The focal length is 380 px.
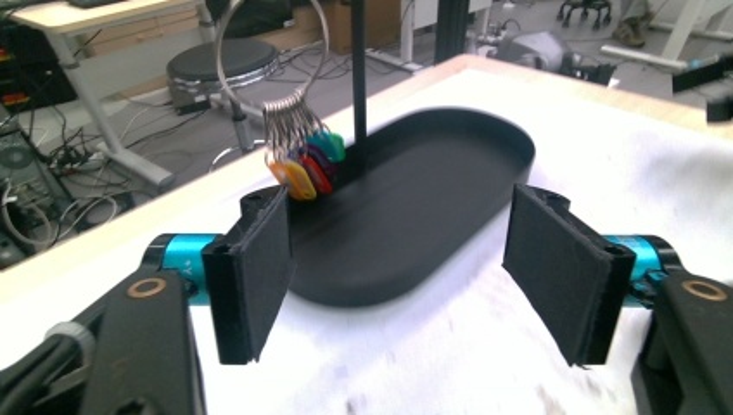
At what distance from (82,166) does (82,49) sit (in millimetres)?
481

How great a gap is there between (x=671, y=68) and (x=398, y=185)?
2.539 meters

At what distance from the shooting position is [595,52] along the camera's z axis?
2.315m

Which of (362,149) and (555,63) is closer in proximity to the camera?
(362,149)

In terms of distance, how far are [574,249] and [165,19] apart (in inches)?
70.28

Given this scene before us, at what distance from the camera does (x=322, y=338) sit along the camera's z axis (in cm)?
25.0

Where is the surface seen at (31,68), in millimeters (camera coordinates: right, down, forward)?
(-1615, -668, 1804)

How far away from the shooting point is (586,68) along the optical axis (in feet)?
5.619

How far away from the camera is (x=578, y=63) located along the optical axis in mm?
1844

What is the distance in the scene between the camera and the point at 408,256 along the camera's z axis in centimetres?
30.3

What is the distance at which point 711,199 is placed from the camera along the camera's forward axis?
34.5cm

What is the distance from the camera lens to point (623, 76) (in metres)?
2.085

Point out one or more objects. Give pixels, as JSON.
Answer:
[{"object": "metal ring", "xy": [268, 52]}]

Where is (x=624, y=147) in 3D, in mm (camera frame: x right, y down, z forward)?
(292, -65, 417)

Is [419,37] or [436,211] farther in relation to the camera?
[419,37]

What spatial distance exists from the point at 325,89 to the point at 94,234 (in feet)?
5.994

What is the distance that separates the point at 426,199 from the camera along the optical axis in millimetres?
358

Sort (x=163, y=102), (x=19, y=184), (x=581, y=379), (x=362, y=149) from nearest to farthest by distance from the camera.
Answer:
(x=581, y=379) → (x=362, y=149) → (x=19, y=184) → (x=163, y=102)
